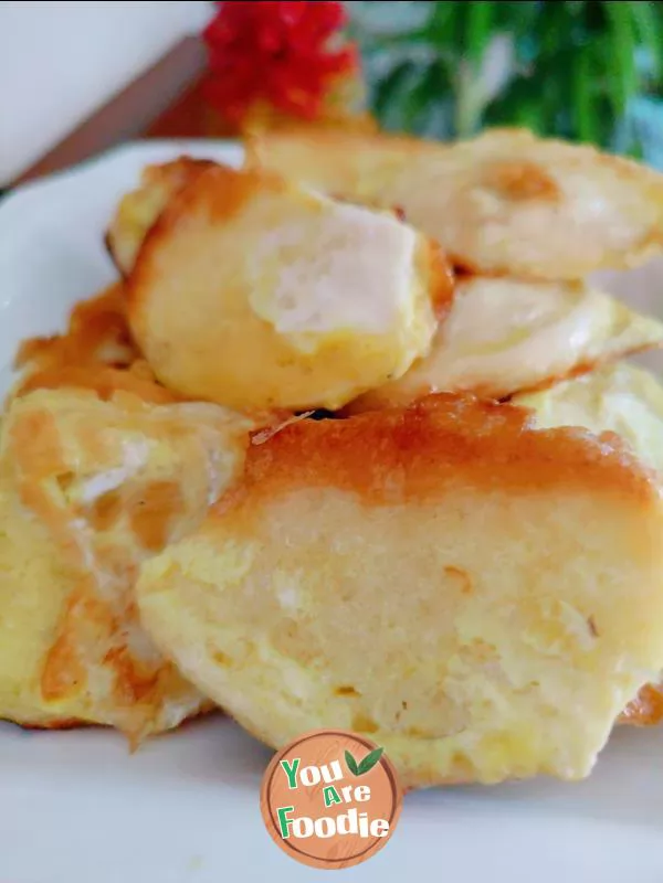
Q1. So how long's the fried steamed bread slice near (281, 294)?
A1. 6.0 cm

